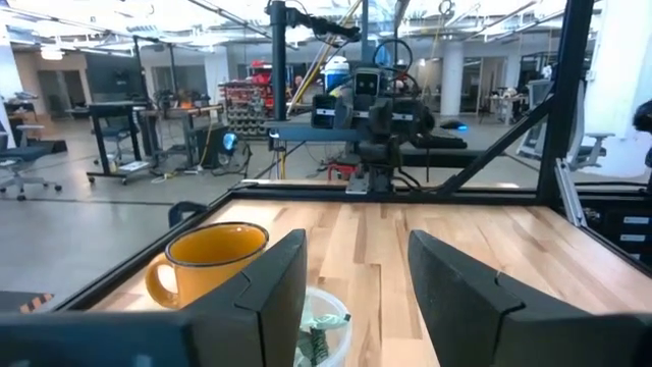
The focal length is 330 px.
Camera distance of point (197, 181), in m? About 3.078 meters
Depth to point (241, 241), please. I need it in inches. About 14.1 inches
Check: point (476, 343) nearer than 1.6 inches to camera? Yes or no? No
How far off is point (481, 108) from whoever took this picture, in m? About 3.382 meters
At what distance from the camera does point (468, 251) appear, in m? About 0.414 meters
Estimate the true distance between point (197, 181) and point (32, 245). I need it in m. About 1.253 meters
